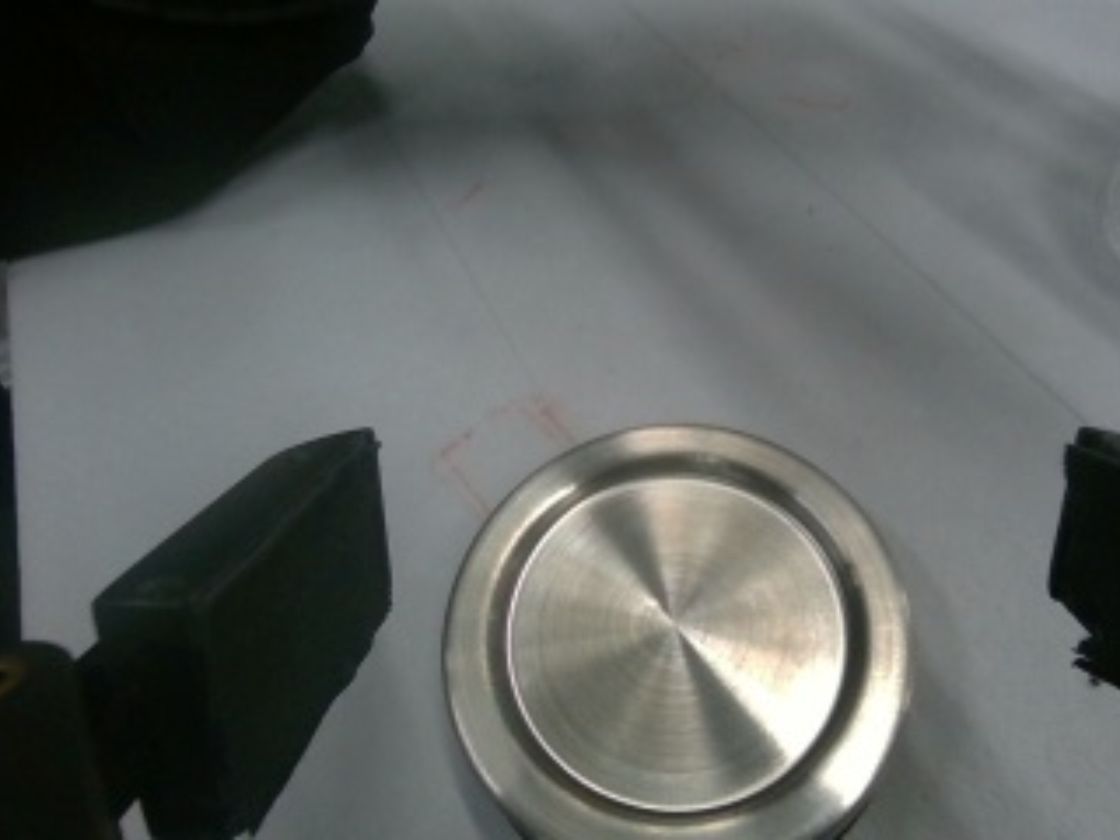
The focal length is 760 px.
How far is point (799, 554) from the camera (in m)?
0.121
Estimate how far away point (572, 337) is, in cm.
17.4
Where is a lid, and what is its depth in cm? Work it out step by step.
Pixel: (680, 635)
Opposite edges: (449, 629), (904, 636)
Size in the image = √((904 − 449)² + (636 − 629)²) = 455 px
Physical size ≈ 6.9 cm
Distance = focal length × physical size / size in the image = 760 × 6.9 / 455 = 11.5 cm
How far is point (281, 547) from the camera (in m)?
0.070
